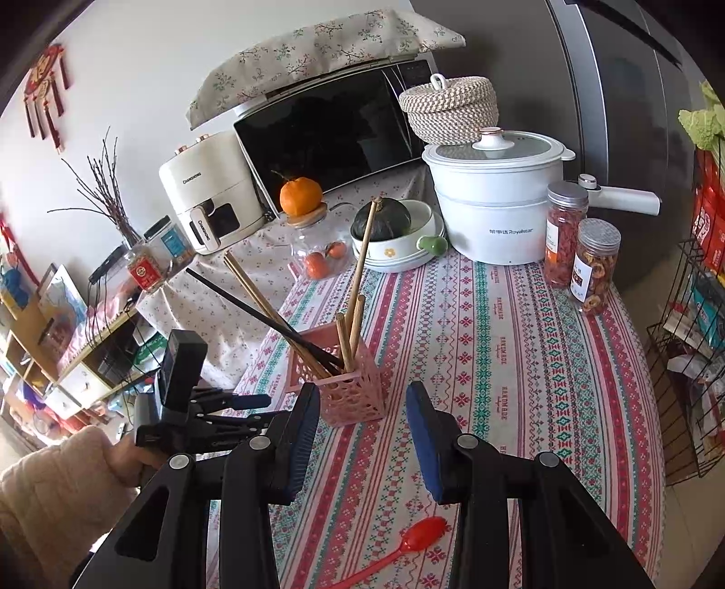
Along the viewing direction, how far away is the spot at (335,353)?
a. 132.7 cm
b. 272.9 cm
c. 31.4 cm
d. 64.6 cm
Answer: c. 31.4 cm
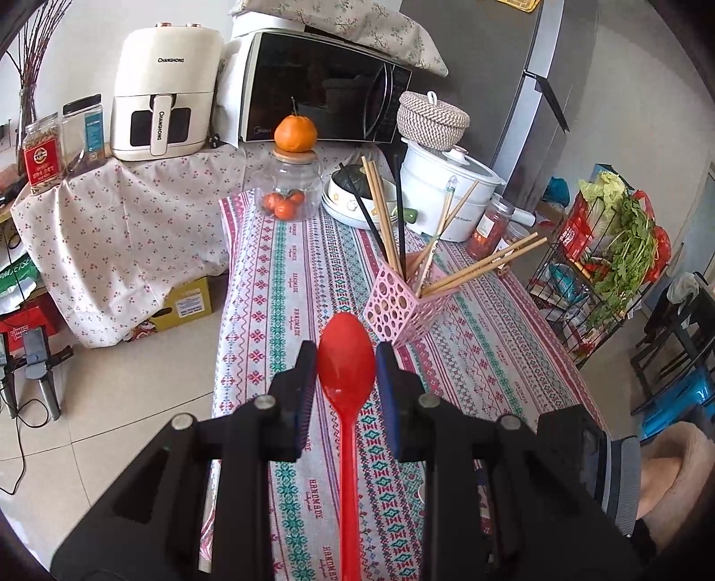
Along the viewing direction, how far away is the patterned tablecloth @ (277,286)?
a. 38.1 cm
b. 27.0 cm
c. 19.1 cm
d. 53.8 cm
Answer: a. 38.1 cm
